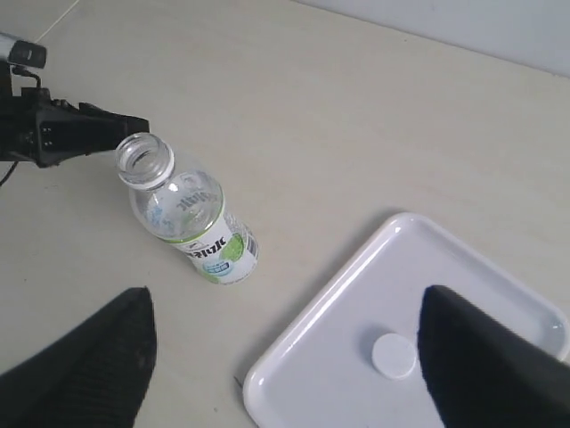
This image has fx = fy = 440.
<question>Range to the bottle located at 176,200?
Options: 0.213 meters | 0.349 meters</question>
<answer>0.349 meters</answer>
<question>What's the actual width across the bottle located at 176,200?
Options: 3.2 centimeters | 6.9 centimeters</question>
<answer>6.9 centimeters</answer>
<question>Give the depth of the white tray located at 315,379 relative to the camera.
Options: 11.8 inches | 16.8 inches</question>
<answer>16.8 inches</answer>
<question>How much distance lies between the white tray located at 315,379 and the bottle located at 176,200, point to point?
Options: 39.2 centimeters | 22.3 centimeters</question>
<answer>22.3 centimeters</answer>
